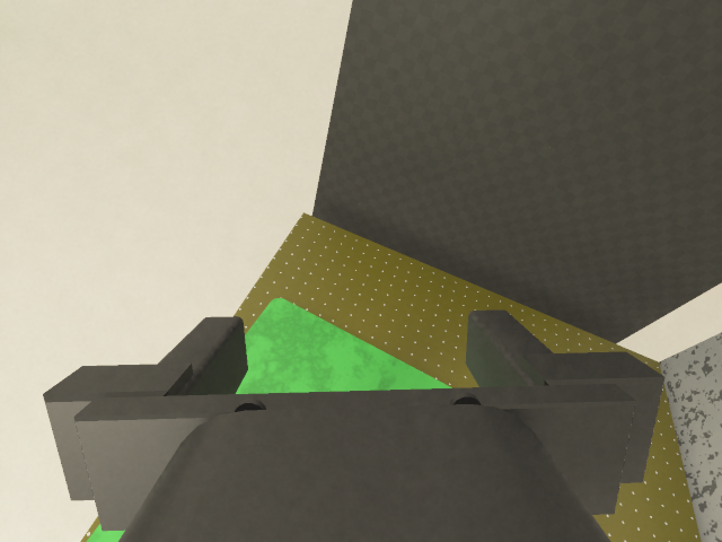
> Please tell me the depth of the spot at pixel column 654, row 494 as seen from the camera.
Measured from the camera, the spot at pixel column 654, row 494 is 0.497 m away.
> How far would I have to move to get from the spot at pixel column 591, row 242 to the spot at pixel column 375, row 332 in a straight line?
Straight-line distance, the spot at pixel column 591, row 242 to the spot at pixel column 375, row 332: 0.402 m.
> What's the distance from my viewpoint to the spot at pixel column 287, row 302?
Measured from the camera, the spot at pixel column 287, row 302 is 0.537 m away.
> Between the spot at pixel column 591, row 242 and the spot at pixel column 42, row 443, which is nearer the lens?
When the spot at pixel column 42, row 443 and the spot at pixel column 591, row 242 are compared by distance to the camera, the closer is the spot at pixel column 591, row 242.
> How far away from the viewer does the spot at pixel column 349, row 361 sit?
The photo places the spot at pixel column 349, row 361 at a depth of 0.504 m.
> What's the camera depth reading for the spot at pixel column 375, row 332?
The camera is separated from the spot at pixel column 375, row 332 by 0.544 m.
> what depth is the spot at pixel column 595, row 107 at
The spot at pixel column 595, row 107 appears at a camera distance of 0.485 m.
